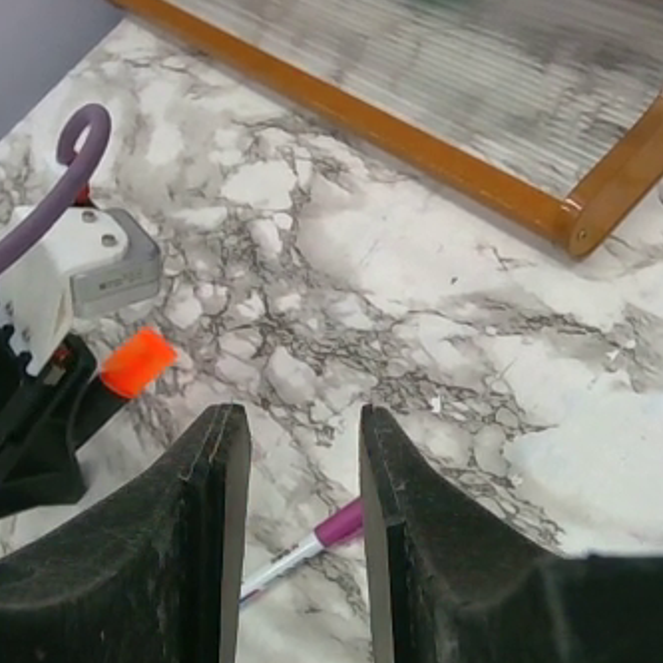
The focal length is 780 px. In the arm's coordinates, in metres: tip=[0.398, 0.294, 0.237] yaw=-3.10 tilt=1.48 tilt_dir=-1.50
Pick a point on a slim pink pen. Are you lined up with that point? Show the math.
Slim pink pen: at (345, 522)
Spot straight below the gripper: (495, 658)
Error right in the picture ≈ -0.059 m
Error up in the picture ≈ 0.062 m
Picture right, in the arm's axes = (cos(yaw), sin(yaw)) = (cos(-3.10), sin(-3.10)) = (-0.999, -0.042)
Picture up, in the arm's axes = (-sin(yaw), cos(yaw)) = (0.042, -0.999)
Move = error right × picture right + error up × picture up = -0.059 × (-0.999, -0.042) + 0.062 × (0.042, -0.999) = (0.062, -0.059) m
Goal = tip + move = (0.398, 0.294) + (0.062, -0.059) = (0.460, 0.235) m
Length of the move = √(0.062² + (-0.059)²) = 0.086 m
Lined up (within 0.02 m)? 0.086 ≥ 0.02, so no
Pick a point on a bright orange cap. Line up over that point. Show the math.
Bright orange cap: at (146, 357)
Spot straight below the gripper: (495, 658)
Error right in the picture ≈ -0.152 m
Error up in the picture ≈ 0.148 m
Picture right, in the arm's axes = (cos(yaw), sin(yaw)) = (cos(-3.10), sin(-3.10)) = (-0.999, -0.042)
Picture up, in the arm's axes = (-sin(yaw), cos(yaw)) = (0.042, -0.999)
Move = error right × picture right + error up × picture up = -0.152 × (-0.999, -0.042) + 0.148 × (0.042, -0.999) = (0.158, -0.141) m
Goal = tip + move = (0.398, 0.294) + (0.158, -0.141) = (0.556, 0.153) m
Length of the move = √(0.158² + (-0.141)²) = 0.212 m
Lined up already (within 0.02 m)? 0.212 ≥ 0.02, so no
